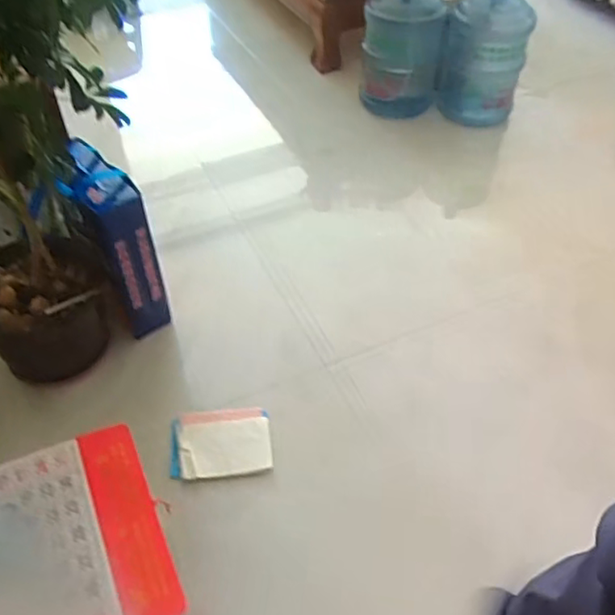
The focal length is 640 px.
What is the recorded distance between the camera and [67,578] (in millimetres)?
959

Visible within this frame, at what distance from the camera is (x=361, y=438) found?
1.42 meters

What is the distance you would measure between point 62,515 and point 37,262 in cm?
62.3

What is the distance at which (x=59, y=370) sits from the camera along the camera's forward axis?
1439mm

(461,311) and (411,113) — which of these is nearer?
(461,311)

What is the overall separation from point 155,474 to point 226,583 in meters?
0.36

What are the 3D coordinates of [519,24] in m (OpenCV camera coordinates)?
(0.676, -0.903, 2.043)

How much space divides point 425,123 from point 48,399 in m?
1.50

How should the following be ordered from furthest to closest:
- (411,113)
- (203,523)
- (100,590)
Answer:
(411,113)
(203,523)
(100,590)

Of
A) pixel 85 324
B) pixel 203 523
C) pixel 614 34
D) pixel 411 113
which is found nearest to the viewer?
pixel 203 523

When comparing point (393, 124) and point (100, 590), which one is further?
point (393, 124)

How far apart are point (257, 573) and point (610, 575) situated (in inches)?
39.54

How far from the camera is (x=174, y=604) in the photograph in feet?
3.03

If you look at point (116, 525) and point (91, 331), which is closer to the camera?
point (116, 525)

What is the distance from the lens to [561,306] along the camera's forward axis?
5.530ft

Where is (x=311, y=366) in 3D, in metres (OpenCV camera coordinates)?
(0.008, 0.136, 1.483)

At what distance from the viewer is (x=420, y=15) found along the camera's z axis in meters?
2.01

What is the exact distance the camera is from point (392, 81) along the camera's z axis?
217.8cm

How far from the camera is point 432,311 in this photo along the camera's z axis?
1597 millimetres

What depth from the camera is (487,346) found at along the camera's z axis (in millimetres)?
1596

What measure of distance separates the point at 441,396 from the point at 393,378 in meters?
0.12

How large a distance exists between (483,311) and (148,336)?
2.755 ft

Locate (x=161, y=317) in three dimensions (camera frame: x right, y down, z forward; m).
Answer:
(-0.357, 0.025, 1.561)
